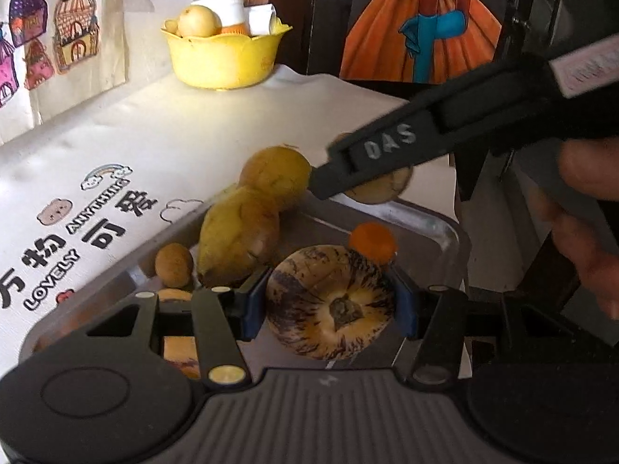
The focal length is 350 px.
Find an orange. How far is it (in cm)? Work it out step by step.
Location: (371, 240)
Edges: (354, 229), (396, 253)
Size in the image = √((396 − 354)² + (253 − 229)²) = 48 px
True size ≈ 3.6 cm
Depth = focal length × true size / size in the image = 350 × 3.6 / 48 = 26.2 cm
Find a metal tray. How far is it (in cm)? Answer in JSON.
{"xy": [434, 246], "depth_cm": 27.8}
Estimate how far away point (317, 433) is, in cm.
4.5
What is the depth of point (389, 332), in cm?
20.6
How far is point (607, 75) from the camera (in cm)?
7.3
